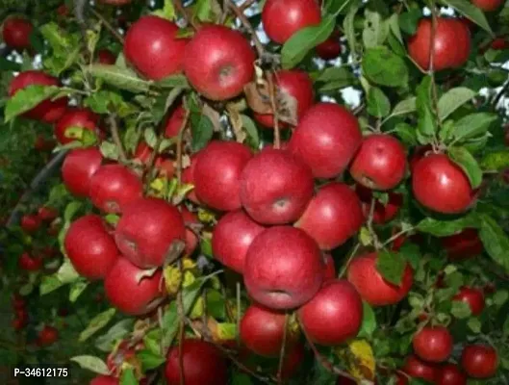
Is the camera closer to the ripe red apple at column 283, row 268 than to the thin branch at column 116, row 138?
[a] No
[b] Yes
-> b
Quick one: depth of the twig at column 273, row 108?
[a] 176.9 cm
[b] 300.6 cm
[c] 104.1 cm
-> c
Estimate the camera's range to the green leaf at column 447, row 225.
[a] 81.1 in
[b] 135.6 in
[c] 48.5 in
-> c
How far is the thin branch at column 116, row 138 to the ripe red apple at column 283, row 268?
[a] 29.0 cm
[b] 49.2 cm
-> a
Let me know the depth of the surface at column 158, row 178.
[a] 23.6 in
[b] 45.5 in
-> b
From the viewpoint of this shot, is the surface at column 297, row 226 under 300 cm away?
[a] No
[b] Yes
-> b
